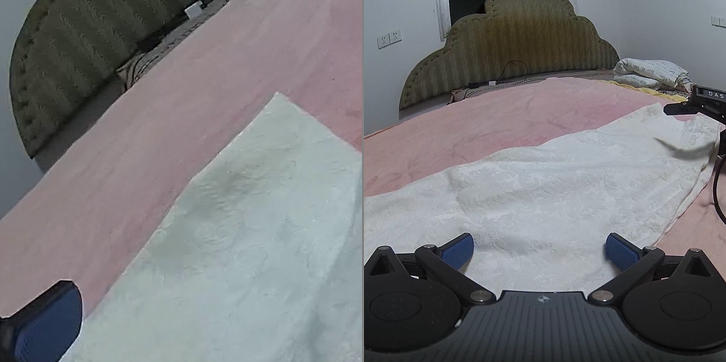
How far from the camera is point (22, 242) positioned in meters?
0.51

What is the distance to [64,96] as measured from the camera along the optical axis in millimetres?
1434

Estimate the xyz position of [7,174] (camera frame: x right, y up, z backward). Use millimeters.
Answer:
(-555, 17, -1555)

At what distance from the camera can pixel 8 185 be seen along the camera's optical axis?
61.73 inches

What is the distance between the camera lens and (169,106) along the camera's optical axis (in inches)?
17.77

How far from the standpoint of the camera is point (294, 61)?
0.30 m

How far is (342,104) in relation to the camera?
0.701 ft

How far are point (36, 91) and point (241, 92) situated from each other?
3.975ft

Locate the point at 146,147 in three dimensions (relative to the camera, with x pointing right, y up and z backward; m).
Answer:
(-0.028, 0.027, -0.408)

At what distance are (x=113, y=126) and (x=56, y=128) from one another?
921 mm

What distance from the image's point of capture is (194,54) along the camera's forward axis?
1.774 ft

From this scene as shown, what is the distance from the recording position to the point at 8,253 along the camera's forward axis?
0.54 meters

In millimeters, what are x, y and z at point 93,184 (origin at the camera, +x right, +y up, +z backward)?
(-78, -3, -447)

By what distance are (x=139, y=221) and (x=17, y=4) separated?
4.232 feet

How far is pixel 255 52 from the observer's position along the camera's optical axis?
37.6 centimetres

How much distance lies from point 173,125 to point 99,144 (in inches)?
7.67
